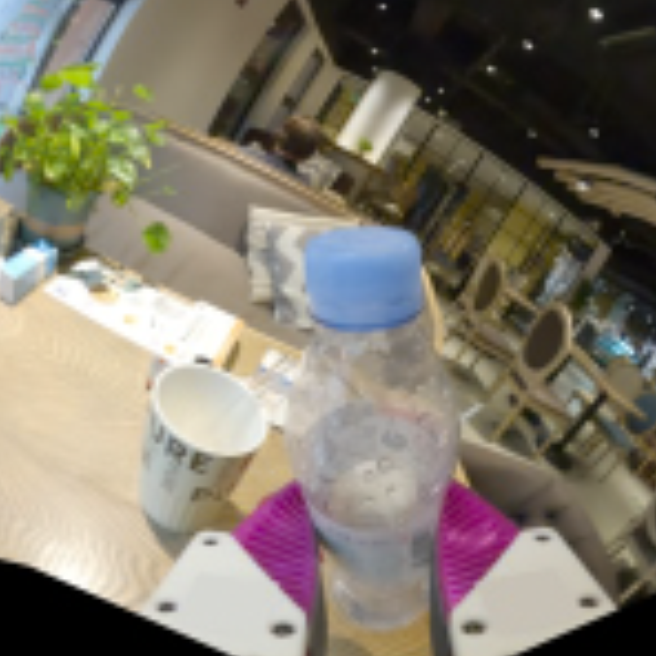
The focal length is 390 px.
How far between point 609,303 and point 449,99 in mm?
4395

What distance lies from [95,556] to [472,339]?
3014mm

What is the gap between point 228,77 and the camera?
2809mm

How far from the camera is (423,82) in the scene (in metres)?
4.452

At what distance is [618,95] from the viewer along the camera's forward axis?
2261mm

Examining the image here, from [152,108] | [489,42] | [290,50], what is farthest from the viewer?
[290,50]

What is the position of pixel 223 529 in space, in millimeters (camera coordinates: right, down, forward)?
(-101, 184, 313)

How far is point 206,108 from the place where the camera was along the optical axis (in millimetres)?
2837

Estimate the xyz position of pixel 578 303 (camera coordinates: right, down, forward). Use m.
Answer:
(4.124, -0.408, 5.455)

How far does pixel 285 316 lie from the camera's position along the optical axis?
4.016 ft

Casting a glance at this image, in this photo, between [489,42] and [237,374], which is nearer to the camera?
[237,374]

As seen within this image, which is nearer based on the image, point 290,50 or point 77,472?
point 77,472

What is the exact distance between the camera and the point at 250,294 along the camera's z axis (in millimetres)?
1252

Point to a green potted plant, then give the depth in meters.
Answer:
(77,135), 0.392 meters

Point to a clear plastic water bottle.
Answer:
(370, 432)

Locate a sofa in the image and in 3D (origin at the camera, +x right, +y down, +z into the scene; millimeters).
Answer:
(254,197), at (-285, -490, 1393)

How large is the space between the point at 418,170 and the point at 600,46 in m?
3.824

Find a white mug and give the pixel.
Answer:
[197,441]

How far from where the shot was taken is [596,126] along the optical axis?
9.973 feet

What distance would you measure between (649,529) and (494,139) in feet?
17.806

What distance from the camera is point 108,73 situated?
1.372 meters
